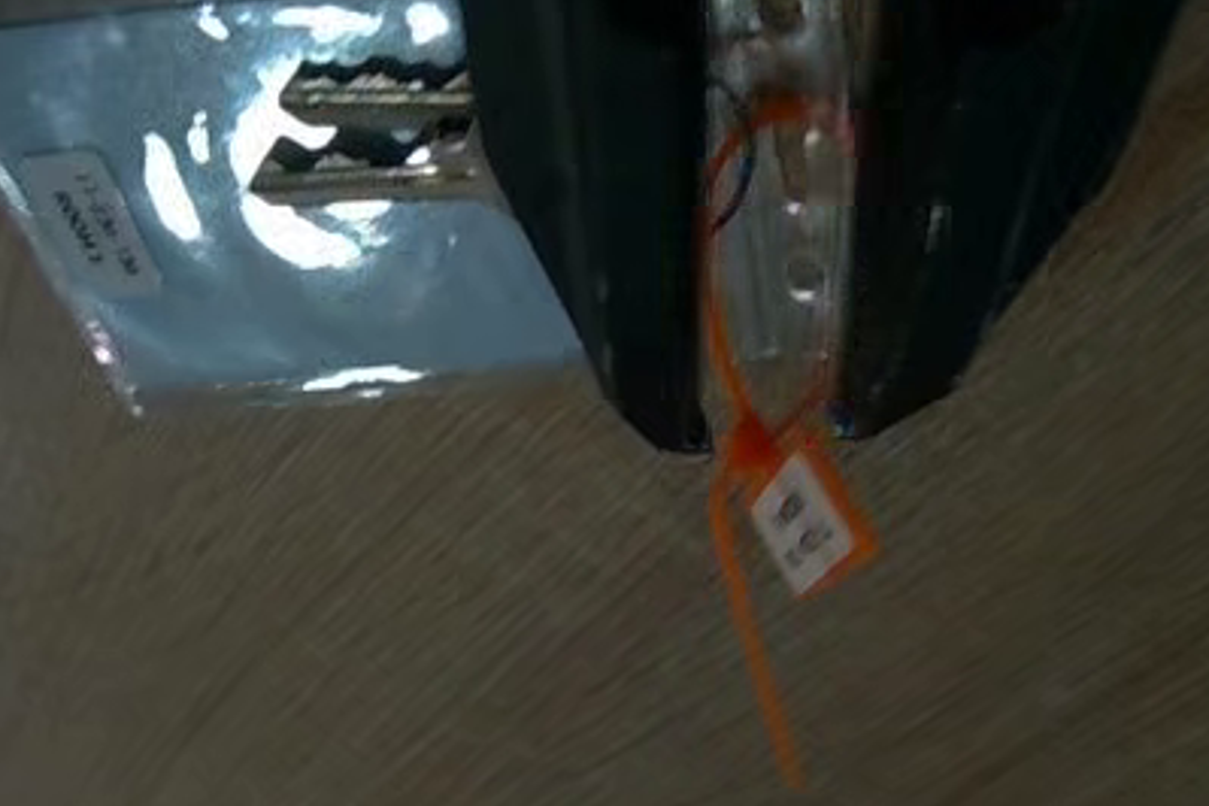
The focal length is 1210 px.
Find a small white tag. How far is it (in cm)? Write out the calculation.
Position in the image: (77, 204)
Edges: (52, 154), (123, 295)
Apparent size = √((123 − 52)² + (295 − 154)²) = 158 px
Physical size ≈ 2.0 cm
Distance from the camera = focal length × physical size / apparent size = 1210 × 2.0 / 158 = 15.3 cm
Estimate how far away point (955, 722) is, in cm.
22.2
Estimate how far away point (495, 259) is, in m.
0.160
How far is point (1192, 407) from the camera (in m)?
0.169
